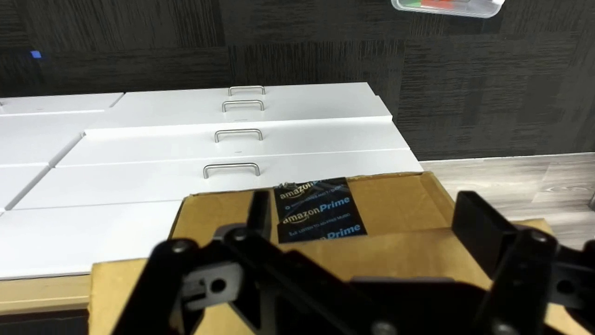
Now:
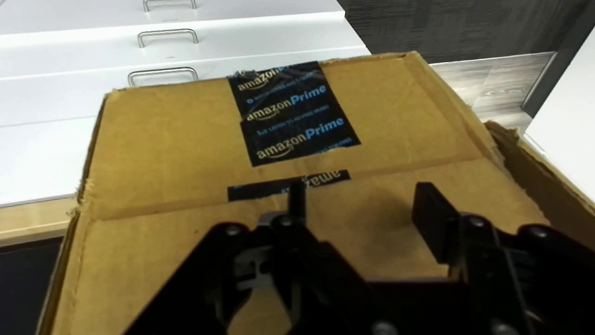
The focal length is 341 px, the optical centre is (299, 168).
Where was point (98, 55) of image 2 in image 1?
[182, 148]
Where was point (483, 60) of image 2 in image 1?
[539, 156]
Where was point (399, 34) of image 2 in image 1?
[448, 130]
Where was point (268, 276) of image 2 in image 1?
on the gripper
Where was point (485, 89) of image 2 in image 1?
[544, 185]
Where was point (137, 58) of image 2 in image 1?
[212, 151]
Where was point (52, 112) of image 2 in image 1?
[141, 195]
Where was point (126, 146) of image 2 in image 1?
hidden
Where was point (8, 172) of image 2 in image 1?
[102, 245]
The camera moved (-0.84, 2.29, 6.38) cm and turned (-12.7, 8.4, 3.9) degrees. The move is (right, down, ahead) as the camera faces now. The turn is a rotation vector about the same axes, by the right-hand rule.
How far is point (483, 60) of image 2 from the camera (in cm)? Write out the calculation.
Same point in image 1: (539, 156)
Lens distortion: small
Without the rotation = (539, 156) rotated by (12.7, -8.4, -3.9) degrees = (474, 69)
Disparity in x = 474 - 483 = -9 px, too small to triangulate
Depth by eye ≈ 153.7 cm
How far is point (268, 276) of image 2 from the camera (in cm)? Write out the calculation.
Same point in image 1: it moves with the camera, so can't triangulate
Depth by eye ≈ 12.0 cm
